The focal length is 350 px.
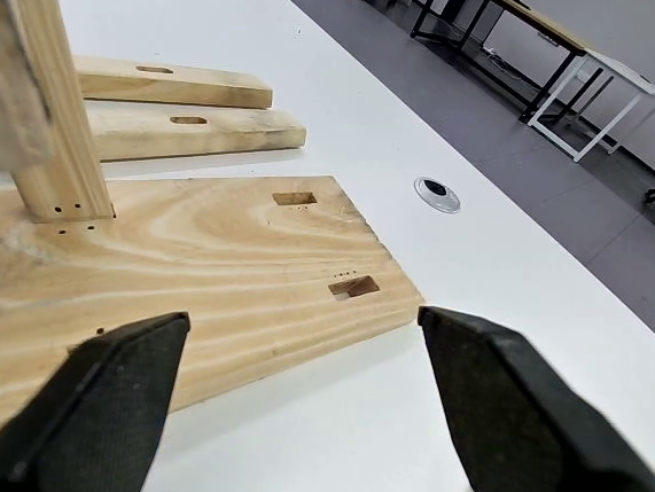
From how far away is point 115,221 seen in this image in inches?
6.77

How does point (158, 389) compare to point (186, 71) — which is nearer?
point (158, 389)

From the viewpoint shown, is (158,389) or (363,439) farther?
(363,439)

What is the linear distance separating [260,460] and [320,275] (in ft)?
0.318

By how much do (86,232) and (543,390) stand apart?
18.5 cm

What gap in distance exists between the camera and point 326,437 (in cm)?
16.0

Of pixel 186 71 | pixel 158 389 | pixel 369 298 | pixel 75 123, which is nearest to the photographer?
pixel 158 389

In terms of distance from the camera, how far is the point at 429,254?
0.287 meters

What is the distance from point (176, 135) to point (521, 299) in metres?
0.295

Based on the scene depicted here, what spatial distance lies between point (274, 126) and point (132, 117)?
107 mm

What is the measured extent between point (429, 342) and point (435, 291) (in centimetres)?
17.2

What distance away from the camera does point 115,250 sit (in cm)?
16.1

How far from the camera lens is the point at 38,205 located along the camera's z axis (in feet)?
0.498

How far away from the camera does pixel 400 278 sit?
0.220 meters

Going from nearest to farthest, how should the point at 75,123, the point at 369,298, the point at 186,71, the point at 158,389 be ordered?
1. the point at 158,389
2. the point at 75,123
3. the point at 369,298
4. the point at 186,71

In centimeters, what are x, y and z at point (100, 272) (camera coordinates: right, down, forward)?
(-10.1, 1.2, 15.1)

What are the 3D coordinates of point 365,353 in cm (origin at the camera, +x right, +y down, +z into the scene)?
(2.2, 6.3, 19.8)

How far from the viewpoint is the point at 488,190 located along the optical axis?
1.292 feet

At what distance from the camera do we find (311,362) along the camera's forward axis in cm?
18.6

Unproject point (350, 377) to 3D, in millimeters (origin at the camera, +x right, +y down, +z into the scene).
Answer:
(13, 72, 185)

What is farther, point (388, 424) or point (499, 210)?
point (499, 210)

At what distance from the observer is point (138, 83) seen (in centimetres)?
27.2

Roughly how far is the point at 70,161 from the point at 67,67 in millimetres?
40
